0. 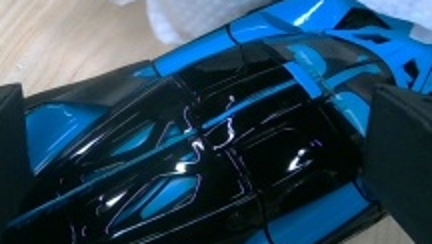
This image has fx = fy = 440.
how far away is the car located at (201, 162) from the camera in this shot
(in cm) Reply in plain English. I'd estimate 9.5 centimetres.
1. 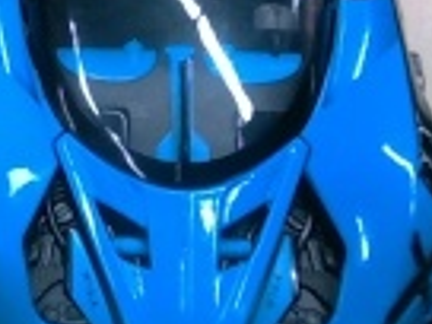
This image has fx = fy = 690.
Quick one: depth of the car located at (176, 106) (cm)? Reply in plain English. Roughly 7.8 centimetres from the viewpoint.
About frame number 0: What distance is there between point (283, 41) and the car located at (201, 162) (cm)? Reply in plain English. Around 4.5 centimetres.
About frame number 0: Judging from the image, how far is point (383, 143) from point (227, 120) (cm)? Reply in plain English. Approximately 3.1 centimetres.
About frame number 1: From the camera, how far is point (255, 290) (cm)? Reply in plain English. Its depth is about 7.5 centimetres.
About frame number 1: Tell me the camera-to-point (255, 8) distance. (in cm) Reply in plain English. It's roughly 8.1 centimetres from the lens.
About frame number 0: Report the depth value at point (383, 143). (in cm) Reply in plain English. Approximately 8.9 centimetres.
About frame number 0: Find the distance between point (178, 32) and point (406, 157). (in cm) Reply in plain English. Just about 7.9 centimetres.
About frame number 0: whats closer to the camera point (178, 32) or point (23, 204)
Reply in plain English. Pretty sure it's point (23, 204).
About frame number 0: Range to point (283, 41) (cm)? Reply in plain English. 11.9 centimetres, roughly.
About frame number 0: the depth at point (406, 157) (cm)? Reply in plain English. It's 8.3 centimetres away.
